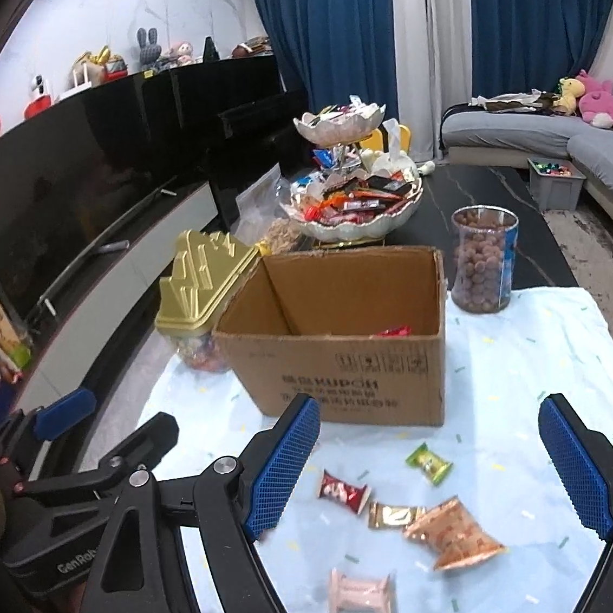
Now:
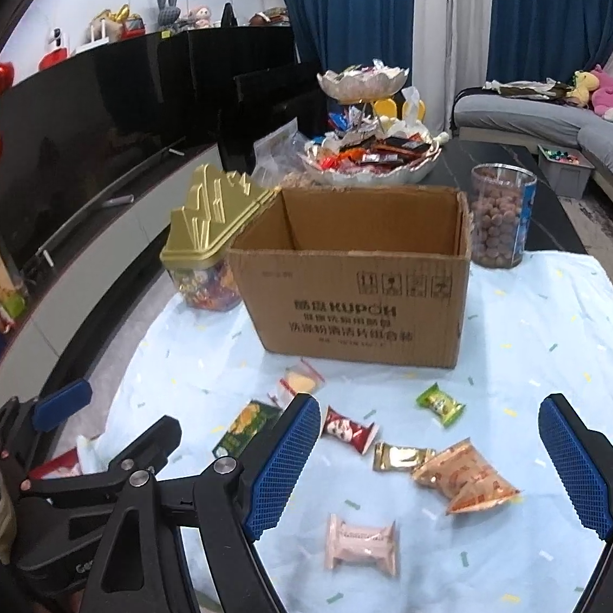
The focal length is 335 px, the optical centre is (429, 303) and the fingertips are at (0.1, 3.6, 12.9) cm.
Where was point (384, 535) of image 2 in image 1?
[380, 588]
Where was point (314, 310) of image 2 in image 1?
[301, 384]
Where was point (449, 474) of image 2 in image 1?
[436, 533]
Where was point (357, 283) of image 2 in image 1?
[337, 363]
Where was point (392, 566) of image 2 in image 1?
out of view
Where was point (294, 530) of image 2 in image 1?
[302, 582]
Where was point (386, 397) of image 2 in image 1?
[378, 458]
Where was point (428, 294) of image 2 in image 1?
[405, 370]
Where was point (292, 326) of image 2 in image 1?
[283, 396]
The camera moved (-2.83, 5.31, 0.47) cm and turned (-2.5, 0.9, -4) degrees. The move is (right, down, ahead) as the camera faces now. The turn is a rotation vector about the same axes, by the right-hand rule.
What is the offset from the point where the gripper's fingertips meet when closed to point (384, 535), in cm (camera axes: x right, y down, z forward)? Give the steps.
In image 1: (380, 588)
Lens distortion: too large to triangulate
Estimated depth ~ 21.5 cm
Right of the camera ~ -3.5 cm
Down from the camera ~ 18.2 cm
From the fingertips = (right, down, depth) - fingertips = (-3.5, 18.2, 21.5) - (0.1, 3.6, 12.9) = (-3.6, 14.6, 8.6) cm
If I closed now, would that point be between the fingertips? no
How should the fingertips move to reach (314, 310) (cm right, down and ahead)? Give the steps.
In image 1: (301, 384)
Lens distortion: too large to triangulate
Estimated depth ~ 31.7 cm
Right of the camera ~ -11.4 cm
Down from the camera ~ 0.7 cm
From the fingertips = (right, down, depth) - fingertips = (-11.4, 0.7, 31.7) - (0.1, 3.6, 12.9) = (-11.5, -2.9, 18.8) cm
If I closed now, would that point be between the fingertips? no
